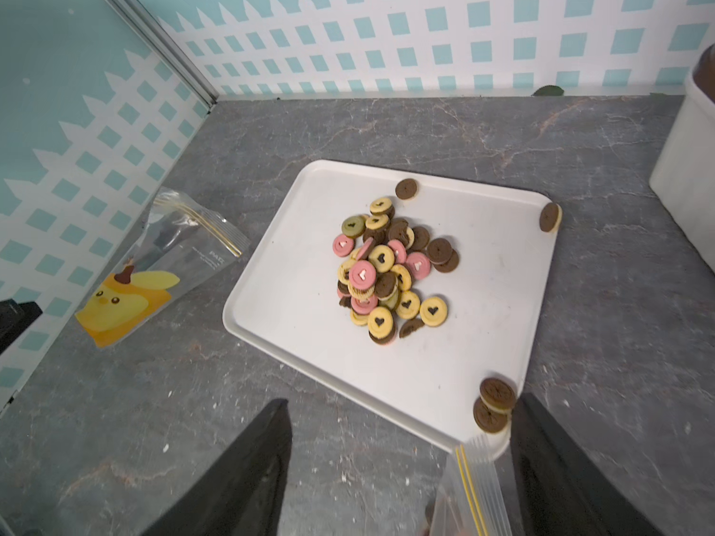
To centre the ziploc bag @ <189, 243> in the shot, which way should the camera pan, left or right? left
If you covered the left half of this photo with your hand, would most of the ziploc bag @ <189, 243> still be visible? no
